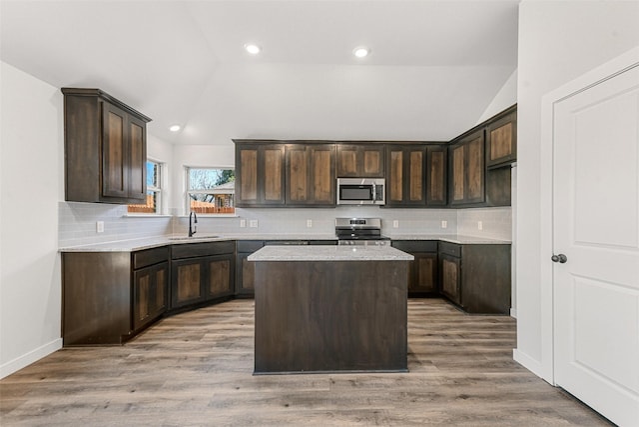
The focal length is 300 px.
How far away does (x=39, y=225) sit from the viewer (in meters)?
2.62

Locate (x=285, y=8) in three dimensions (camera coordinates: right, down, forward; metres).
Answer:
(-0.30, -1.81, 2.65)

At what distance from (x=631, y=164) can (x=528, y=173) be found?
28.7 inches

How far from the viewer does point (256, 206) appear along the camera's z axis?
470cm

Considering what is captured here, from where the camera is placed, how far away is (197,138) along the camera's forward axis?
4805 millimetres

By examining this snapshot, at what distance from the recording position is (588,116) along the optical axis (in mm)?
1958

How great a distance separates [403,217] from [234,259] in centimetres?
281

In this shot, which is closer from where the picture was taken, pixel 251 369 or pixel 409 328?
pixel 251 369

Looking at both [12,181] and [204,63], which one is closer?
[12,181]

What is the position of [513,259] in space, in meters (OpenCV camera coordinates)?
(2.37, 0.56, 3.66)

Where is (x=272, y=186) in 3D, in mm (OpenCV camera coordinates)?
(-738, -420, 4668)

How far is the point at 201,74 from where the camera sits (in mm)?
3607

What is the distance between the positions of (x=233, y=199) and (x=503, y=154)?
3.94 meters

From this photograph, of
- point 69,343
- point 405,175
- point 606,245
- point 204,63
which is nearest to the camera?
point 606,245

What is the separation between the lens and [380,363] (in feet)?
7.75

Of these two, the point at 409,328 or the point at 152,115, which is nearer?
the point at 409,328

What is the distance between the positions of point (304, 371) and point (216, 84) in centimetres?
347

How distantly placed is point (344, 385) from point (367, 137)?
11.7ft

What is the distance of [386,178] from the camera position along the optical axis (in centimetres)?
470

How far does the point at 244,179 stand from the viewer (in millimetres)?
4660

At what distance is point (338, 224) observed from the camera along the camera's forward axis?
4984 millimetres

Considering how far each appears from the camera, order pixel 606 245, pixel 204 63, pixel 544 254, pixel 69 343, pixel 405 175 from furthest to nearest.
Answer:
1. pixel 405 175
2. pixel 204 63
3. pixel 69 343
4. pixel 544 254
5. pixel 606 245

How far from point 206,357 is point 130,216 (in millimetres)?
2217
